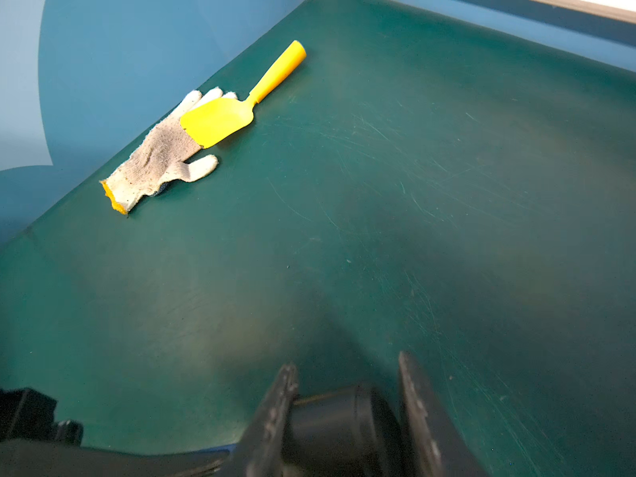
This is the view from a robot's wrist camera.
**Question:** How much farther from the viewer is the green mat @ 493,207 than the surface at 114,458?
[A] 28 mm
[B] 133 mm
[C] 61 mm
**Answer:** B

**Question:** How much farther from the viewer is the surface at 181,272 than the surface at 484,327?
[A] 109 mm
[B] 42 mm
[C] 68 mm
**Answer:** A

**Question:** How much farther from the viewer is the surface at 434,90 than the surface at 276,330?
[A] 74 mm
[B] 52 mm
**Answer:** B

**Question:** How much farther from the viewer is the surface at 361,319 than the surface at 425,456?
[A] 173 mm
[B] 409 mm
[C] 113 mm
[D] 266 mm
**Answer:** A

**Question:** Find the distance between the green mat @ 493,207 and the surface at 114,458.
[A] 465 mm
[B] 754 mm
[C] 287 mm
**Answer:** C

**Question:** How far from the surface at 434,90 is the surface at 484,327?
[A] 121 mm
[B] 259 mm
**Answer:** B

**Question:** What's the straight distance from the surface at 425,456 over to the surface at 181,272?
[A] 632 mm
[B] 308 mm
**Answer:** B

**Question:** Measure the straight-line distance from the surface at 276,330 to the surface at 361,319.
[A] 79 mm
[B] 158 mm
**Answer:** A

